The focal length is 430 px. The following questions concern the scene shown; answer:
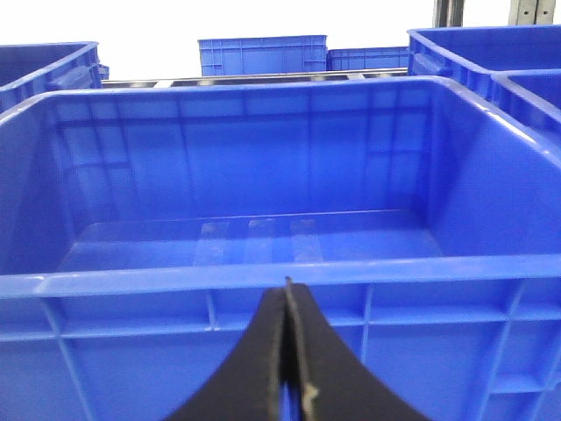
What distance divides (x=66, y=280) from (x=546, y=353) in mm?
213

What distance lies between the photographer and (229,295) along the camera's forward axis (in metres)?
0.174

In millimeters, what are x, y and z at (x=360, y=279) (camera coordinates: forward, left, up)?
(166, -30, -30)

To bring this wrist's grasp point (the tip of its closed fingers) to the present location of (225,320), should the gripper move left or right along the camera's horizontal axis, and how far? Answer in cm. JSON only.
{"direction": "left", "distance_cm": 2.5}

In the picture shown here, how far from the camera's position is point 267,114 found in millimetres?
441

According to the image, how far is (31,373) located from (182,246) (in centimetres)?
25.6

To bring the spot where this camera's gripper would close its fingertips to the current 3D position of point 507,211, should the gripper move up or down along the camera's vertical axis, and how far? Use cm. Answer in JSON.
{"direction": "up", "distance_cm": 2.4}

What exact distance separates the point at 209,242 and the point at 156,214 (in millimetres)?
82

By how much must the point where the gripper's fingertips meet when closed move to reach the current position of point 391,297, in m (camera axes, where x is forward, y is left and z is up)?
(0.062, -0.044, -0.008)

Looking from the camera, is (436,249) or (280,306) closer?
(280,306)

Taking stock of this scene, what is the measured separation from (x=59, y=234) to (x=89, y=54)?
1.104ft

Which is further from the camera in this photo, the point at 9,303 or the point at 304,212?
the point at 304,212

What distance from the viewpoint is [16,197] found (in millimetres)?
372

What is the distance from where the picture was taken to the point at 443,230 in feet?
1.388

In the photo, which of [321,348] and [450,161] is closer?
[321,348]

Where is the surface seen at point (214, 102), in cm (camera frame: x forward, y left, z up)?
(43.4, 7.0, 10.0)

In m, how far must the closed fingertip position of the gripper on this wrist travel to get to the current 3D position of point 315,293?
0.061

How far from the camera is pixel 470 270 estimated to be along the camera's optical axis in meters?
0.170

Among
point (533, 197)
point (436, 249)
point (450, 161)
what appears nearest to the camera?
point (533, 197)

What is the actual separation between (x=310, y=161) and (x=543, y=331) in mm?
305

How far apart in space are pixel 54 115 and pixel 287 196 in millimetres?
252

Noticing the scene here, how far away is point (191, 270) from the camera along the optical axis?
17.4 cm

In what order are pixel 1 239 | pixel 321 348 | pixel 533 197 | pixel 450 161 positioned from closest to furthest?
pixel 321 348, pixel 533 197, pixel 1 239, pixel 450 161

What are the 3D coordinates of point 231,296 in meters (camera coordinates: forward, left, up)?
(0.174, 0.021, -0.039)

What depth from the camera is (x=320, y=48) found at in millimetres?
1211

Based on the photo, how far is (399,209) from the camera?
49.8cm

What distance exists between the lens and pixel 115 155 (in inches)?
18.13
